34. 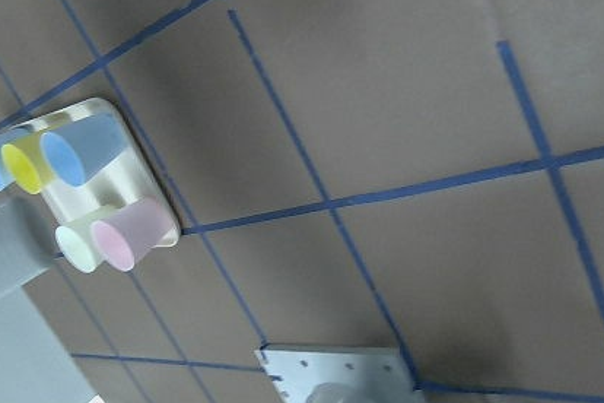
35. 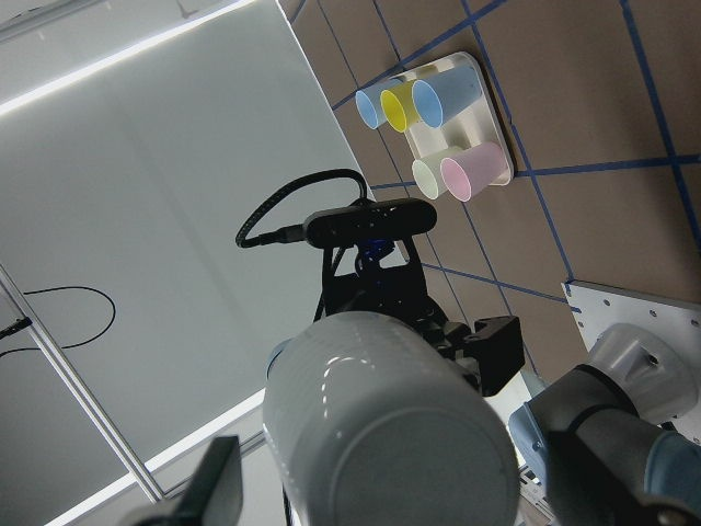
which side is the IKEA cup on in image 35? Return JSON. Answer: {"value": "right"}
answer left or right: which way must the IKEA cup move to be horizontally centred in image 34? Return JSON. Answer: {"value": "right"}
